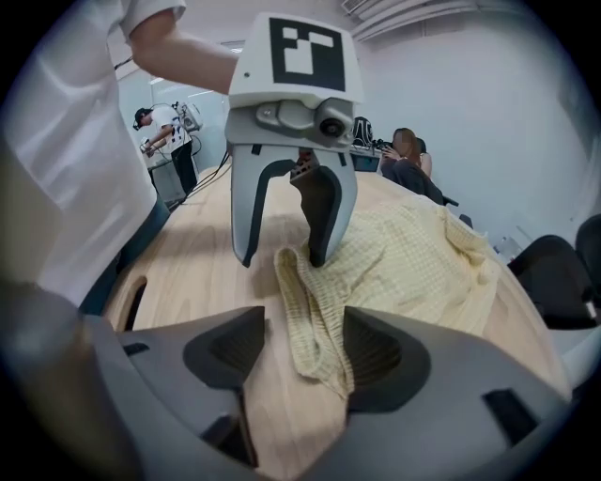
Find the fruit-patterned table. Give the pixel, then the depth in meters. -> No fruit-patterned table in this image
Can you estimate how far the spot at column 300, row 117 is from the wooden table near column 197, row 254, in meters? -> 0.189 meters
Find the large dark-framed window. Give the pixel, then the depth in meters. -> Not found
If I'm looking through this camera, how far away is the spot at column 213, row 271, in meters? -> 0.144 meters
So how far away from us is the spot at column 239, row 360 in this picture, in meters? -> 0.061 meters
